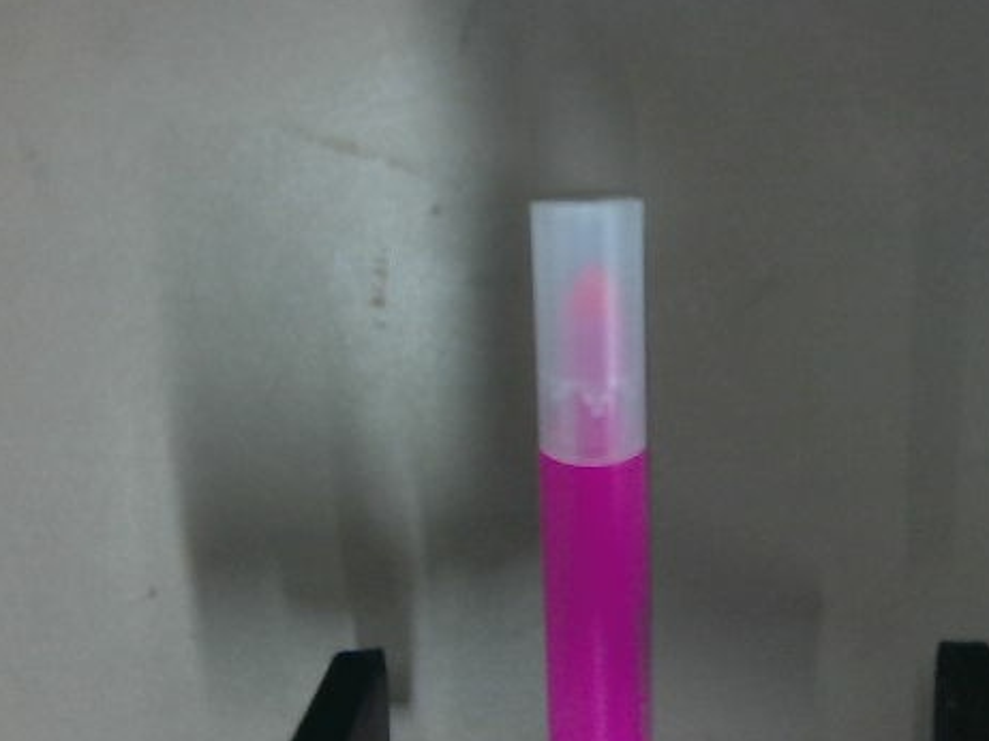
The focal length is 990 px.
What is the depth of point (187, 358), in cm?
14.6
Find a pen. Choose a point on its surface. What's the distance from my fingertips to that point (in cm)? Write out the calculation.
Where the fingertips would meet: at (656, 677), depth: about 16.0 cm
Pen: at (585, 240), depth: about 13.8 cm
Ahead = object depth - fingertip depth = 13.8 - 16.0 = -2.2 cm
Right of the fingertips: about -1.2 cm
Down from the fingertips: about -6.9 cm
Distance = sqrt(ahead^2 + right^2 + down^2) = sqrt((-2.2)^2 + (-1.2)^2 + (-6.9)^2) = 7.3 cm
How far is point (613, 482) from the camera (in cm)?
14.2
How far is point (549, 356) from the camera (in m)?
0.14
